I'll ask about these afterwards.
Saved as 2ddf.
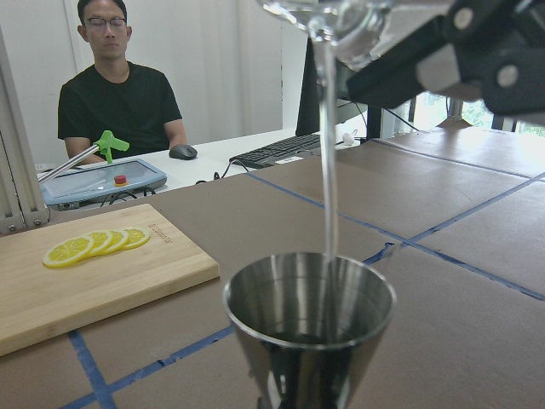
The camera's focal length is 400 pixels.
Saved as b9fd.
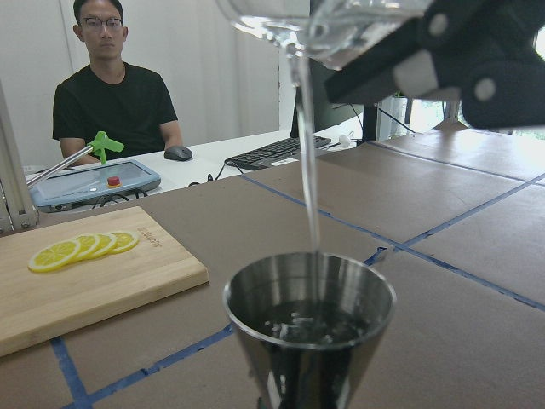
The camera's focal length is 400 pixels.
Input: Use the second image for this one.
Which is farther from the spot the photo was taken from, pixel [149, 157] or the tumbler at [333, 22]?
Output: It would be pixel [149, 157].
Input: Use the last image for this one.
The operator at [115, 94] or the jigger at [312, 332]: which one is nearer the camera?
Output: The jigger, it seems.
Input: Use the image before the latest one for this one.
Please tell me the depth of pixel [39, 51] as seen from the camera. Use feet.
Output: Looks like 7.0ft.
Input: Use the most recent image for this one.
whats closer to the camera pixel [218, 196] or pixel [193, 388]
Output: Pixel [193, 388] is closer to the camera.
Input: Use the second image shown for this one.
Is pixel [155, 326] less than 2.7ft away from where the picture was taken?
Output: Yes
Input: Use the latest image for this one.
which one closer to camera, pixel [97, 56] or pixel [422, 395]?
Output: That's pixel [422, 395].
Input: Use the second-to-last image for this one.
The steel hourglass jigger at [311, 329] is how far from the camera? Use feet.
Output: 0.5ft, roughly.
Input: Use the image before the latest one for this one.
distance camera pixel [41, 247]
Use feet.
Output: The depth is 1.6ft.
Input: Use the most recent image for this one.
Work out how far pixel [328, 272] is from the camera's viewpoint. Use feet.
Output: It's roughly 0.4ft from the lens.
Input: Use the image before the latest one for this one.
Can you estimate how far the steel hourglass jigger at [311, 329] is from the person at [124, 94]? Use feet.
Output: Roughly 5.6ft in a straight line.
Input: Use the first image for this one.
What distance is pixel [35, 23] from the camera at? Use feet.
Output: 6.9ft, roughly.
